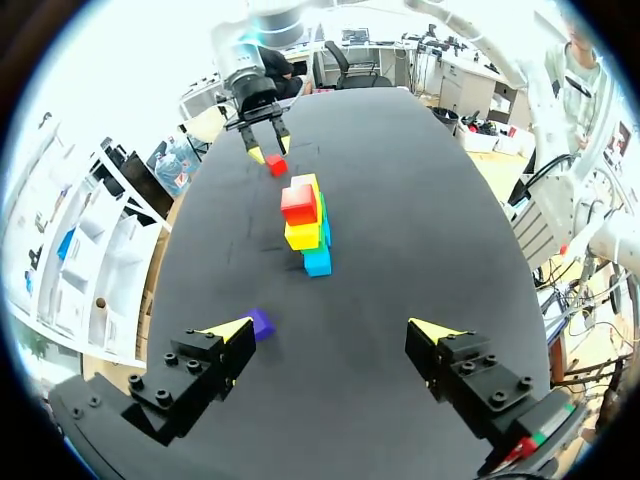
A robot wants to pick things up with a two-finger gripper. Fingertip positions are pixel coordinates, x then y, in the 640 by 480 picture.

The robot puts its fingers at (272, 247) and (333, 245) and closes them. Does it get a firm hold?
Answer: No

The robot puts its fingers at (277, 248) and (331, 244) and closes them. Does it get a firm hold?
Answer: No

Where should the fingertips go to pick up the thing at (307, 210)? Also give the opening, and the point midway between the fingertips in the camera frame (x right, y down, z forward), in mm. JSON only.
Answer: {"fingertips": [[277, 227], [329, 219]], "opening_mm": 57, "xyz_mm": [-28, -23, 222]}

